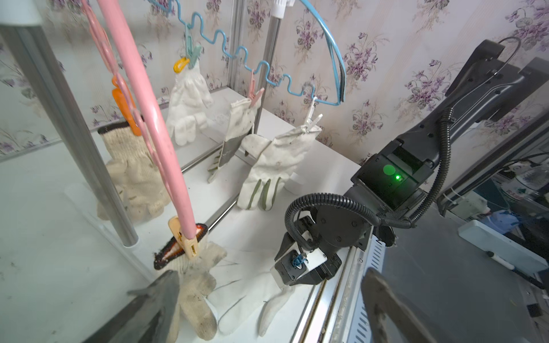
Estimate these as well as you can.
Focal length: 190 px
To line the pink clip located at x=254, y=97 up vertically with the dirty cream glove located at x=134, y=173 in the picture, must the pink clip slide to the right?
no

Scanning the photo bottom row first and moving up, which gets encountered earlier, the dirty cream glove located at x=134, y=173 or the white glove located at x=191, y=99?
the dirty cream glove

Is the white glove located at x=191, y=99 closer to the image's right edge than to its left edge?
no

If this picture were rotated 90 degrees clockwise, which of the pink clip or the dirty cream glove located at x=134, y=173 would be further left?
the dirty cream glove

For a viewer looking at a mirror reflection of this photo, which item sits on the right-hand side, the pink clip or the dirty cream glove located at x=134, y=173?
the dirty cream glove

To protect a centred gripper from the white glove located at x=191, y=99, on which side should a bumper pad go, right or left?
left

